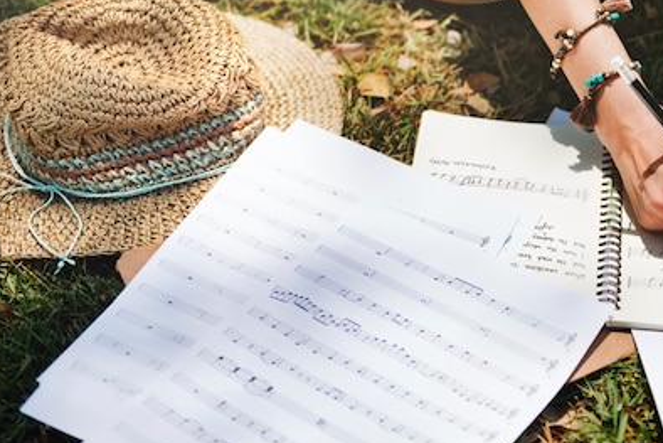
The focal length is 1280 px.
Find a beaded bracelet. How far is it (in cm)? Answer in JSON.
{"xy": [598, 19], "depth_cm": 81.9}
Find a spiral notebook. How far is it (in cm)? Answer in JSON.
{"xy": [638, 256], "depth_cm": 80.3}
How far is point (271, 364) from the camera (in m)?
0.74
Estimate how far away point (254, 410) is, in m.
0.73
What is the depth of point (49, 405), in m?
0.73
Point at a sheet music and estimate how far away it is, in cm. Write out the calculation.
Pixel: (249, 260)
Edges: (22, 406), (421, 174)
Span in pixels = √((421 − 22)² + (406 − 174)²) = 462 px
True span ≈ 29.0 cm
Depth = focal length × true span ÷ span in pixels = 1280 × 29.0 ÷ 462 = 80.3 cm
